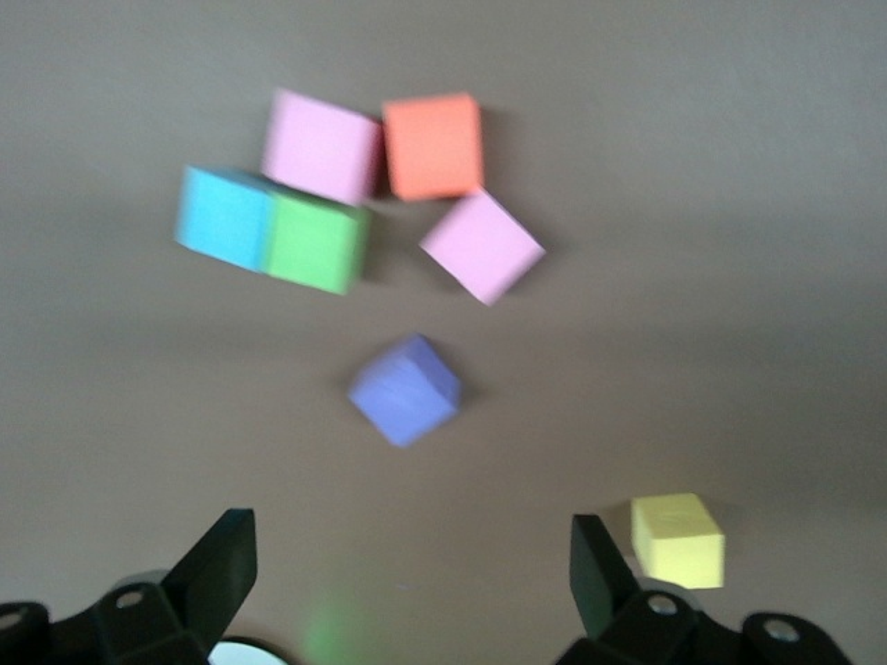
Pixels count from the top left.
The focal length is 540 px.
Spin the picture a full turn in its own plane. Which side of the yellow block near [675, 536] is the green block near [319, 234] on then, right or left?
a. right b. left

b

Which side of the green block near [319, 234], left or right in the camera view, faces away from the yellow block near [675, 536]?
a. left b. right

a

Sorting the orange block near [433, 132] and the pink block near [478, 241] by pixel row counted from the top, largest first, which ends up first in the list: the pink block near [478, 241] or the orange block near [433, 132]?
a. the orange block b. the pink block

b

